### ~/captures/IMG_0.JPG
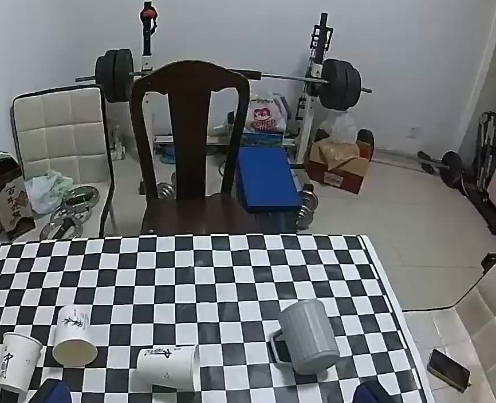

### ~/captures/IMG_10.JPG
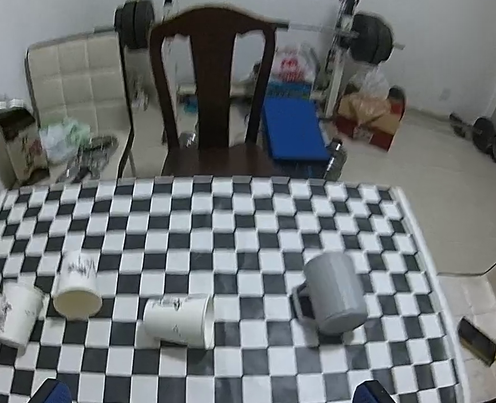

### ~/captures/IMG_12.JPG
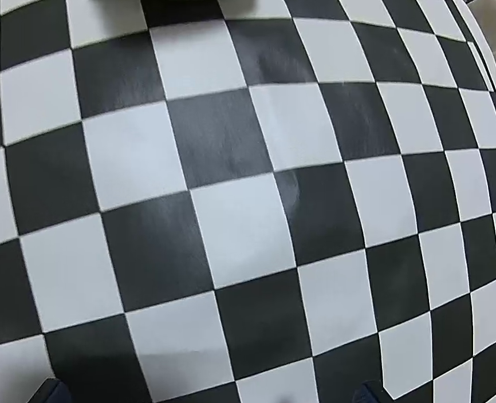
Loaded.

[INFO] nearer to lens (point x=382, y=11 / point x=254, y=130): point x=254, y=130
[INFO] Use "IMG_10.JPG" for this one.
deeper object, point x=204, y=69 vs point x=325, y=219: point x=204, y=69
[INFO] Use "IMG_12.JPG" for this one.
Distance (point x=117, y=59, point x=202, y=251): 8.6cm
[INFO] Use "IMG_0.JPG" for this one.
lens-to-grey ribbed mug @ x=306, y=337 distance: 50.2cm
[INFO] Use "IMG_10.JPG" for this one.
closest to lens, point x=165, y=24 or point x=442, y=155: point x=165, y=24
